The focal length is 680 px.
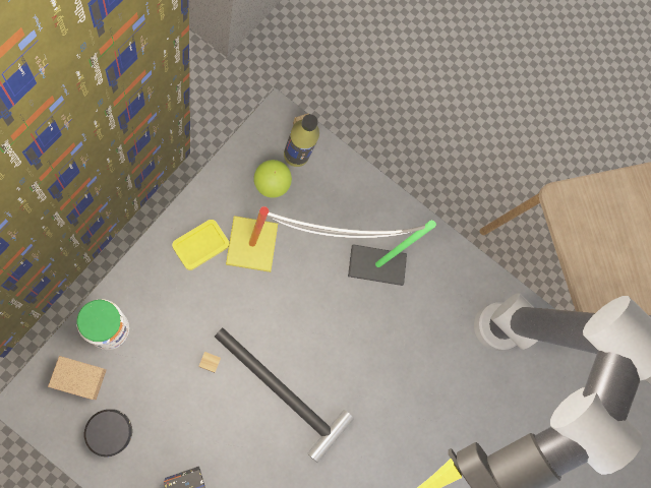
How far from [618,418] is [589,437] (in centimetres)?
4.5

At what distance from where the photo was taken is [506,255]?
8.054ft

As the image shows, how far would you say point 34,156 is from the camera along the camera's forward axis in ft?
4.270

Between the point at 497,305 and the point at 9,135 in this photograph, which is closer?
the point at 9,135

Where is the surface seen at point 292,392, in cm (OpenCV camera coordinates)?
(-6.5, 29.1, 132.1)

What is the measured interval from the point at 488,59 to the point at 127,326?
6.224 ft

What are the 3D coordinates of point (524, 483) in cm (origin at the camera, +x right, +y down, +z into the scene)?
(25.4, 30.7, 88.3)

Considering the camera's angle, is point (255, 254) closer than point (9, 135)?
No

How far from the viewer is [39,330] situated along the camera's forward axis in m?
2.094

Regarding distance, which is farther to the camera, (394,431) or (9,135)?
(394,431)

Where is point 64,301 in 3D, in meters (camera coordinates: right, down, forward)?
(-0.836, 0.184, 2.129)

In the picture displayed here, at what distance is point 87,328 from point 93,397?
15.2cm

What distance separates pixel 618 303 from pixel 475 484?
30.0 cm

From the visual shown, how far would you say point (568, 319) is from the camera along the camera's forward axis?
1.040 meters

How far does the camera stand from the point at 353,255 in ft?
4.638

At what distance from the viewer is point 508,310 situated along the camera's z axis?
1.310 m

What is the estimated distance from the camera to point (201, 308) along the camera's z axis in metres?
1.344

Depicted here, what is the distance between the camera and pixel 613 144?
2.645 meters

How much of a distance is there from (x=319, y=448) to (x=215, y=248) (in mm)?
446

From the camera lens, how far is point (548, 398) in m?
1.439

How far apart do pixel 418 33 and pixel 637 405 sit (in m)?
1.634
